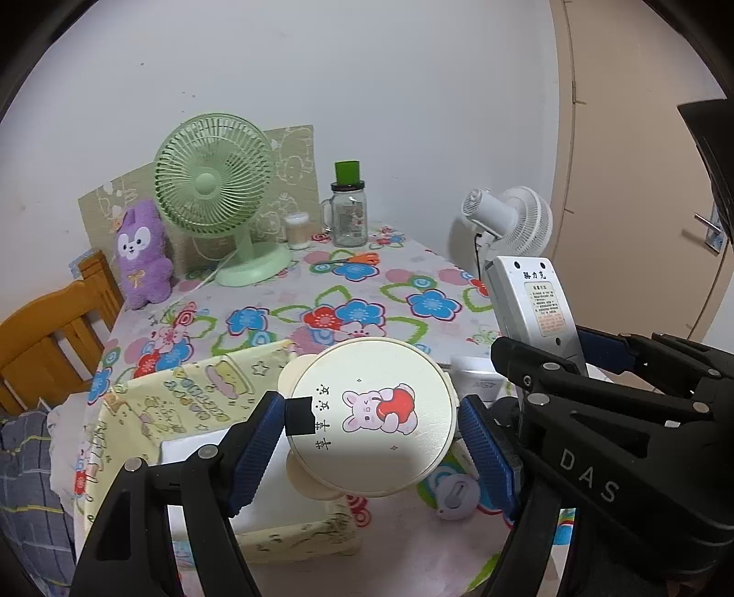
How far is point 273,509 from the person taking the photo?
0.188 metres

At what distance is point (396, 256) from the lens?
1.831 ft

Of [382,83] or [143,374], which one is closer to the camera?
[143,374]

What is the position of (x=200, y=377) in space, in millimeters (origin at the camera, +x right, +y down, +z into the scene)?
(-143, 47, 205)

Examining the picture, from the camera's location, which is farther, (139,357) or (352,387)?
(139,357)

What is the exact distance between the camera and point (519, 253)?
0.698 m

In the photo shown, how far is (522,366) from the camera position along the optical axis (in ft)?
0.352

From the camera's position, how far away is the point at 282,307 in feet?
1.420

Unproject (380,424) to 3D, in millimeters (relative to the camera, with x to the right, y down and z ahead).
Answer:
(4, 42, 110)

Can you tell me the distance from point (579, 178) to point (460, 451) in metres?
1.219

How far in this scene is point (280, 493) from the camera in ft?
0.661

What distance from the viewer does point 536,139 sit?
32.52 inches

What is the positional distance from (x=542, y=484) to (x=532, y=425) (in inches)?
0.69

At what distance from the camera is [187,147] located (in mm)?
298

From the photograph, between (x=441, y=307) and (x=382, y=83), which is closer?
(x=441, y=307)

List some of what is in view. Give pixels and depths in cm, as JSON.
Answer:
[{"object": "yellow fabric basket", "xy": [193, 395], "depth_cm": 21.0}, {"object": "desk", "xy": [321, 294], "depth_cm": 45.8}, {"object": "round cream box", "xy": [372, 418], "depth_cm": 11.1}]

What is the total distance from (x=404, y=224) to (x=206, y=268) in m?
0.564

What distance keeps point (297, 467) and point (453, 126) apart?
35.71 inches
